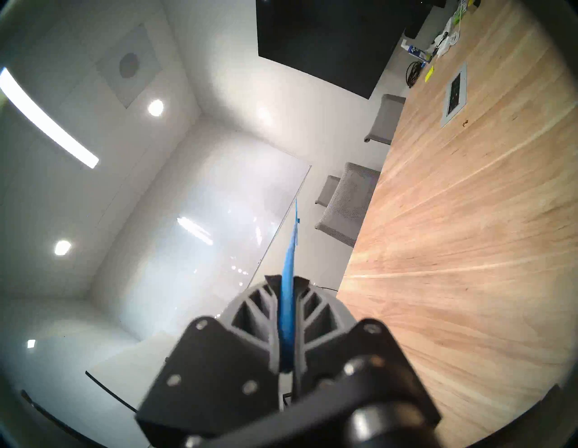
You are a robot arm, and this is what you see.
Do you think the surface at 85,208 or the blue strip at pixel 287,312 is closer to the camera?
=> blue strip at pixel 287,312
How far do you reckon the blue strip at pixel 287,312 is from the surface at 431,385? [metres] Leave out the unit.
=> 0.308
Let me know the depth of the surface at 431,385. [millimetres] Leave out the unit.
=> 251
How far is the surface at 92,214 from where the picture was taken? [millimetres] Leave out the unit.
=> 2095
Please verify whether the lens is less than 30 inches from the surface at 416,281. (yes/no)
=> yes
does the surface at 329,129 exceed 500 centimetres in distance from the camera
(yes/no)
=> no
